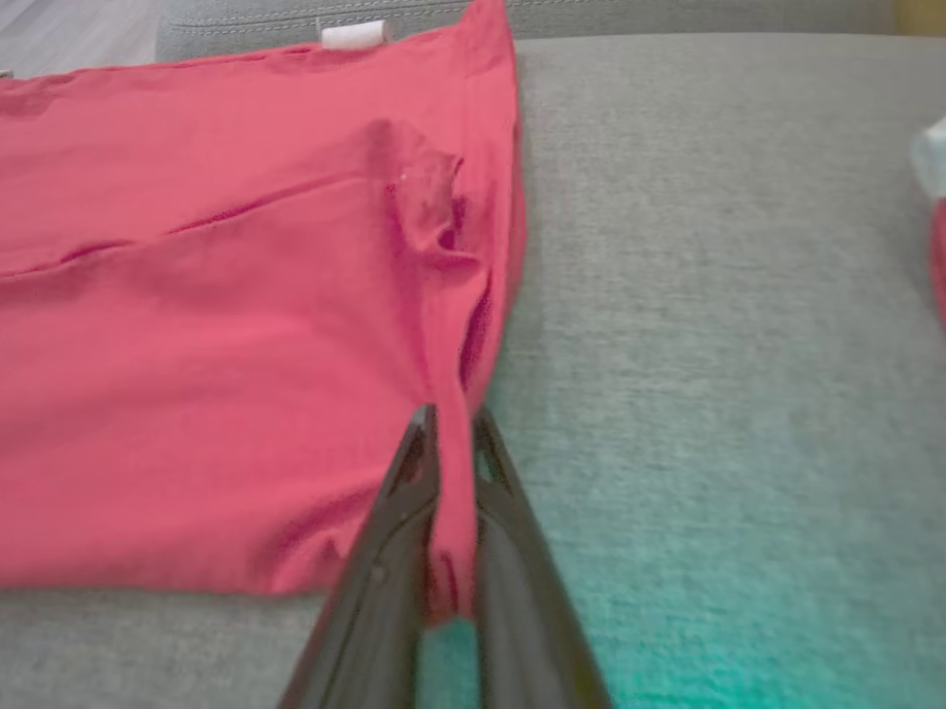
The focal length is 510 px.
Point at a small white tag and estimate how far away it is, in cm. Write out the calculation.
Position in the image: (363, 35)
Edges: (322, 42), (387, 32)
Size in pixels = sqrt((387 - 322)^2 + (42 - 32)^2) = 66 px
Real size ≈ 2.8 cm
Distance from the camera = focal length * real size / size in pixels = 510 * 2.8 / 66 = 21.6 cm
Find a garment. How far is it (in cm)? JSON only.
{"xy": [193, 246], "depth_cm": 12.5}
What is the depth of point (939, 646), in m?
0.08
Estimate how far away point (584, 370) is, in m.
0.11
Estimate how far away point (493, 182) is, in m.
0.13
